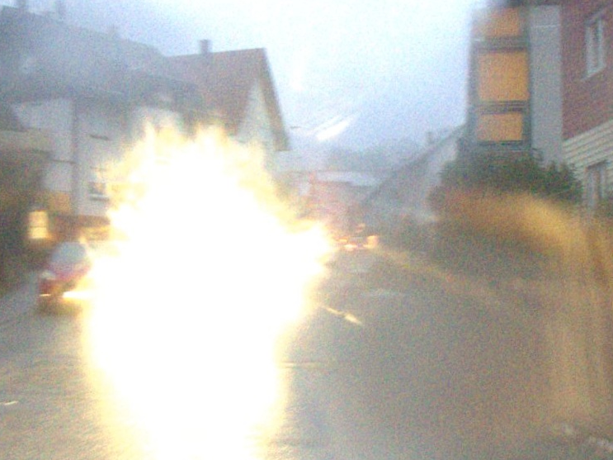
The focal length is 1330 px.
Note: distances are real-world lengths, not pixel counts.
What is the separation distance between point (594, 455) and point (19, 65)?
56511 mm

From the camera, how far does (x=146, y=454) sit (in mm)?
9596

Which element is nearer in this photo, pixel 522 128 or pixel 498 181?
pixel 498 181

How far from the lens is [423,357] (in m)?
17.9

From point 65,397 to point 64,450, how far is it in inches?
119

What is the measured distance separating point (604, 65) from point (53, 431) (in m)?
16.7

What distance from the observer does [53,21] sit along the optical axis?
6603cm

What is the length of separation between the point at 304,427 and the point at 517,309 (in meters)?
12.2

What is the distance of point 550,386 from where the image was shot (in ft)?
45.0

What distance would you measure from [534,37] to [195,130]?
36.3 meters

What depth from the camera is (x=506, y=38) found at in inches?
1462

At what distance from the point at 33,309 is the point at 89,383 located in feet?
44.2

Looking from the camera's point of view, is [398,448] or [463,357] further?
[463,357]

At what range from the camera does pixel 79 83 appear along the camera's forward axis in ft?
202

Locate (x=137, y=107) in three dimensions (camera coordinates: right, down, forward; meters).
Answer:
(-8.26, -5.71, 64.95)

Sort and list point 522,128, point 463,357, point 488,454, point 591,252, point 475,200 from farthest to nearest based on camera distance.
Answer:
1. point 522,128
2. point 475,200
3. point 591,252
4. point 463,357
5. point 488,454

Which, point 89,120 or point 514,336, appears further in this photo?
point 89,120

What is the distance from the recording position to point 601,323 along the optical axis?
18167 millimetres

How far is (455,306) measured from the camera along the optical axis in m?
28.1

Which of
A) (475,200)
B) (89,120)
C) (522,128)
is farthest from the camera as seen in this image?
(89,120)

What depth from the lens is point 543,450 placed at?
10168 mm

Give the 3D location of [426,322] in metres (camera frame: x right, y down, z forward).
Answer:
(2.14, 1.57, 23.90)

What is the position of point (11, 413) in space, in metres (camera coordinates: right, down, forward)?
(-2.53, 1.50, 11.35)
